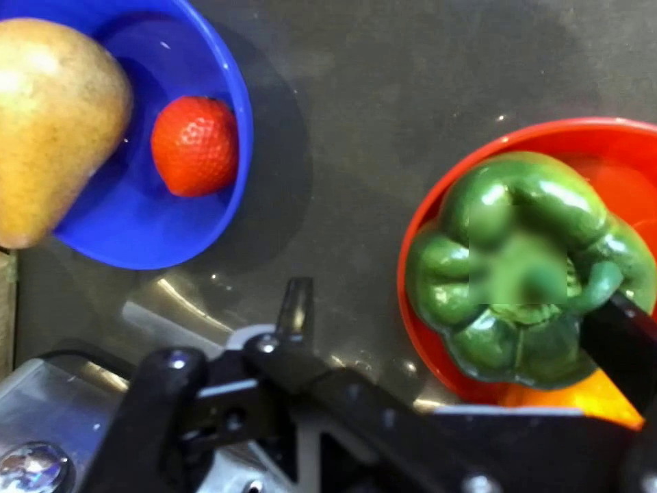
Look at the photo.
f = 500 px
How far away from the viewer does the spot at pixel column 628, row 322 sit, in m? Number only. 0.131
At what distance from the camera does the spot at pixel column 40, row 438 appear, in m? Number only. 0.274
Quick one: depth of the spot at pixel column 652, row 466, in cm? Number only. 7.0
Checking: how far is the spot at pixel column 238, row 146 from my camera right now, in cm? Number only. 22.8
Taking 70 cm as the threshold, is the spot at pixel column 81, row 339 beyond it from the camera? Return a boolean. false
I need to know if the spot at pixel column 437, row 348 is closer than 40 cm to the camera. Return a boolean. true
